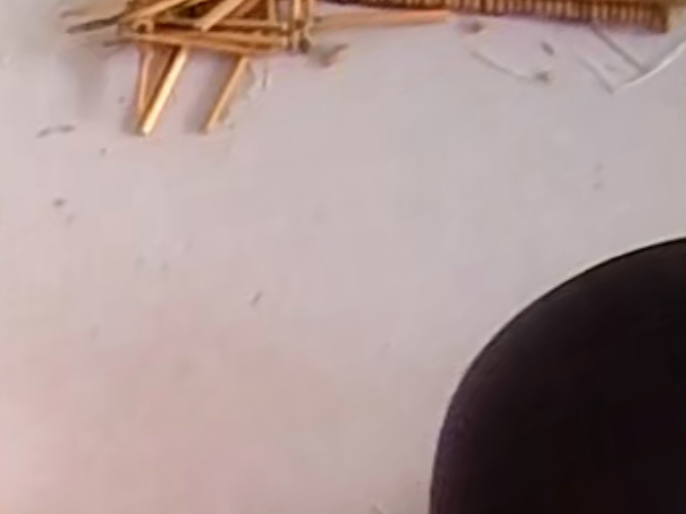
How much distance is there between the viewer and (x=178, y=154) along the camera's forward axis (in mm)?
678

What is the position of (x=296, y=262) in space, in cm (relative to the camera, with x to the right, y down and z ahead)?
(-2.5, 0.3, 66.9)

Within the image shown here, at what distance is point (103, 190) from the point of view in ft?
2.215

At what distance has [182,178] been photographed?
2.219 feet

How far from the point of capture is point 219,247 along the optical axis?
671 mm

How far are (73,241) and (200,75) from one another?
11.3 centimetres

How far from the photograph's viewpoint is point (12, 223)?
673 millimetres

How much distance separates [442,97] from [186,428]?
0.223 m

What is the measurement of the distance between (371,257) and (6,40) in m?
0.235

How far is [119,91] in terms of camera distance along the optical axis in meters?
0.684

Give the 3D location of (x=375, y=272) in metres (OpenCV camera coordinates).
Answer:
(0.017, 0.008, 0.666)

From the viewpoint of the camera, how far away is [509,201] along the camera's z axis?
665 millimetres

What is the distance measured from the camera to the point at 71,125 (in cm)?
67.9

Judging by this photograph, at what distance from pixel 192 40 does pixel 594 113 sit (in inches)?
8.66

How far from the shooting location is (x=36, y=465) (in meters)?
0.646

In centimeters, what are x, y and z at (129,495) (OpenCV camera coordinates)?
(-11.1, 12.3, 64.2)

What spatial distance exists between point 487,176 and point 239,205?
13.5cm
